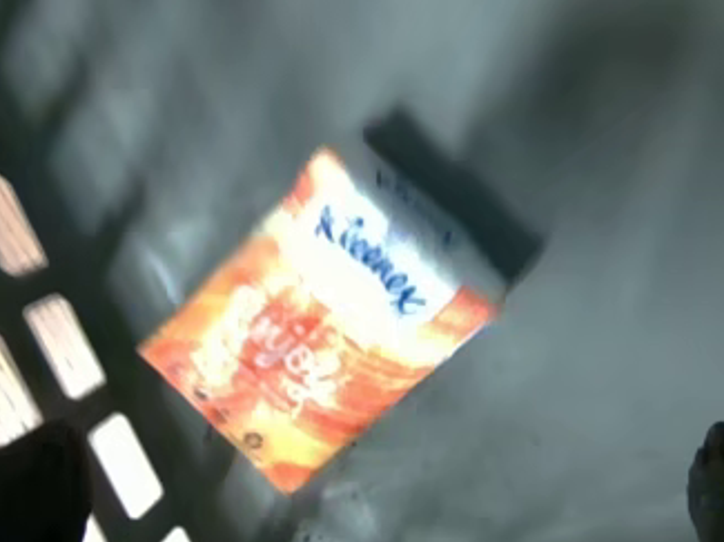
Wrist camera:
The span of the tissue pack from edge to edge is 5.0 cm.
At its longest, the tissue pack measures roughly 7.5 cm.
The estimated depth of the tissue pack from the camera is 16.6 cm.
